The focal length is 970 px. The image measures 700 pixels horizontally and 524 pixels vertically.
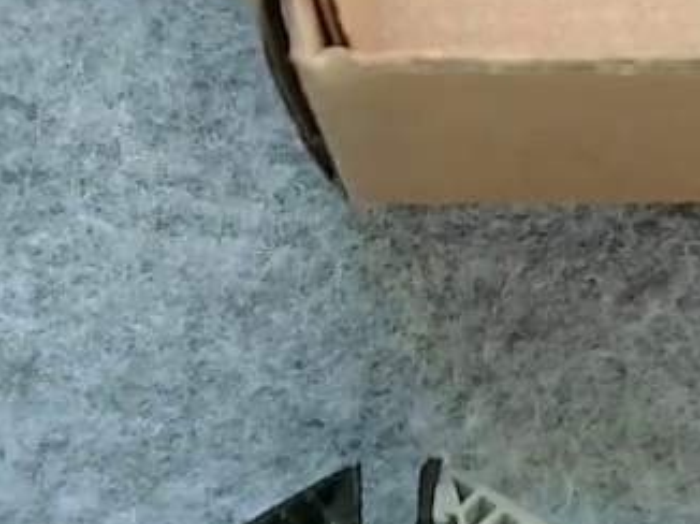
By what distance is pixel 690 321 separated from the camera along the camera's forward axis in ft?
0.406

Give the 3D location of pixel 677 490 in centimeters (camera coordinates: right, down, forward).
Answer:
(4.2, 2.9, 12.1)

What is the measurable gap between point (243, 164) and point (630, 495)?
0.216 feet

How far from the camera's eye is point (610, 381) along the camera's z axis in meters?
0.123

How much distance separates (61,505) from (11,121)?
50 millimetres

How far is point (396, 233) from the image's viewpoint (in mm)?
127

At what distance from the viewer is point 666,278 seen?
0.124 m

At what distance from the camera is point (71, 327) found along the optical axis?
12.8 cm

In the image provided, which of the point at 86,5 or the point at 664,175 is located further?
the point at 86,5

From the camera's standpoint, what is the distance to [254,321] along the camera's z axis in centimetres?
12.6

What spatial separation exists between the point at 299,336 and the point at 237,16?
43 mm

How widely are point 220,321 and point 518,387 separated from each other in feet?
0.130

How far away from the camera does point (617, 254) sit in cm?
12.5

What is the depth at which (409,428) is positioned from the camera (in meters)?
0.124

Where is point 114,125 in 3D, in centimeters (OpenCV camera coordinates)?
(-3.1, -1.8, 13.1)

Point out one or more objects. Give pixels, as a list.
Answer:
- cardboard box [688,127]
